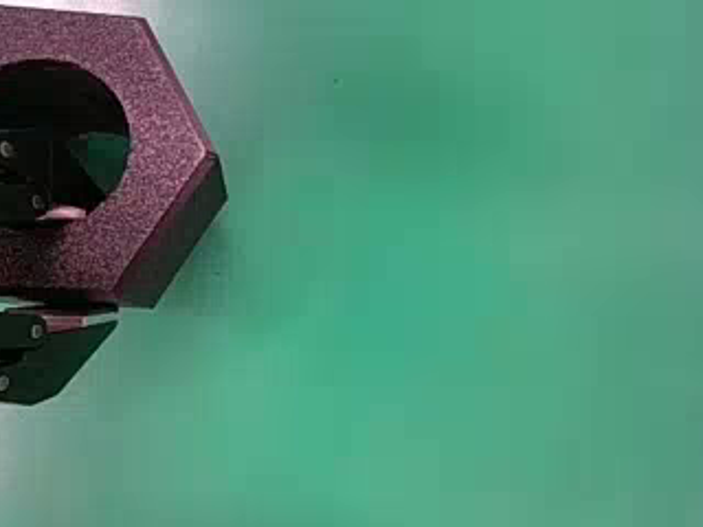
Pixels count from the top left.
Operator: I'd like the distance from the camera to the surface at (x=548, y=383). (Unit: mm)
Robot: 312 millimeters
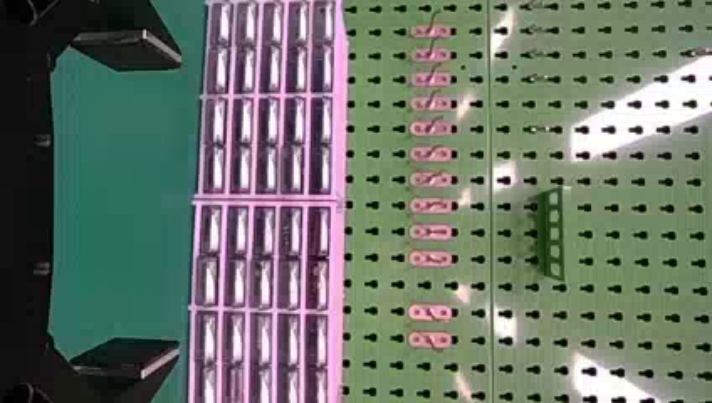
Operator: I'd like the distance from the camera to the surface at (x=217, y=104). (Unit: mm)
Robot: 571 millimeters
